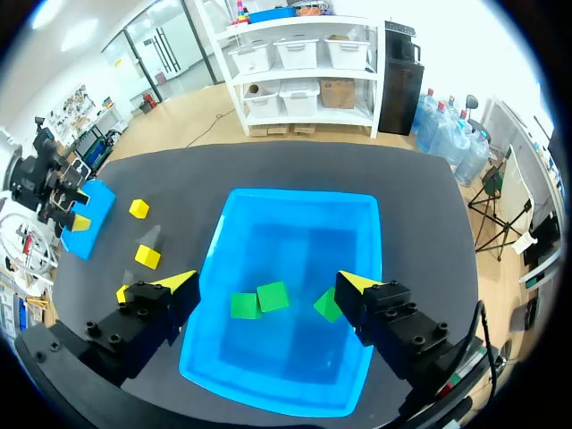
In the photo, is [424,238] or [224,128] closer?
[424,238]

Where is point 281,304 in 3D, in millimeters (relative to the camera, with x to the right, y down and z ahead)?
(7, 100, 179)

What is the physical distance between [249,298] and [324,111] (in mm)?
1517

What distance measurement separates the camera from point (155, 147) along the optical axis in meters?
2.013

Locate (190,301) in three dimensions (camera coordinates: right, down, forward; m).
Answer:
(-0.048, 0.053, 0.090)

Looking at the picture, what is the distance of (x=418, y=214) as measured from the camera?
0.753 feet

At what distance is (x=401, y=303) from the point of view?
6.3 cm

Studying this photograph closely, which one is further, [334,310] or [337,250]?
[337,250]

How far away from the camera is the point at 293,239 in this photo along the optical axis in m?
0.248

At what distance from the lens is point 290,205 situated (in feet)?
0.705

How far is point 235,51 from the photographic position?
3.182ft

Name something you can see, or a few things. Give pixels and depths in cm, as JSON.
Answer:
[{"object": "green cubes", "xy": [273, 296], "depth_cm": 18.5}]

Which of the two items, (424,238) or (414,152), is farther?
(414,152)

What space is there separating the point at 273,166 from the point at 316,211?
0.502 ft

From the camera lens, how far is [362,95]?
51.91 inches

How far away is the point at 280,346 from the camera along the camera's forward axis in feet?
0.591

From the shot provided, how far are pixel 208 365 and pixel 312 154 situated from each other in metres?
0.373
